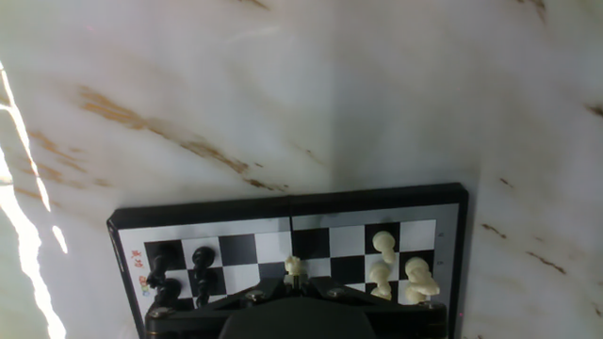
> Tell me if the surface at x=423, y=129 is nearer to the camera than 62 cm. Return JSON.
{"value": true}
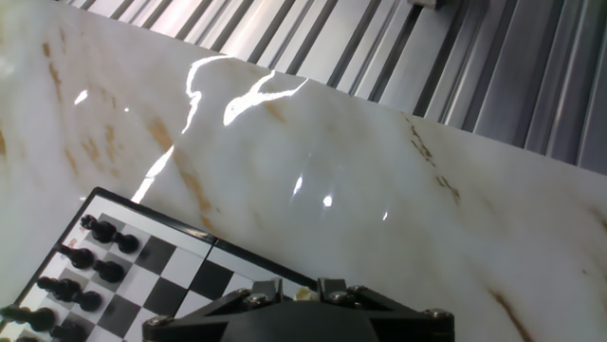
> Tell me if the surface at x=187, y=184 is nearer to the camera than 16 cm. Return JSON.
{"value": false}
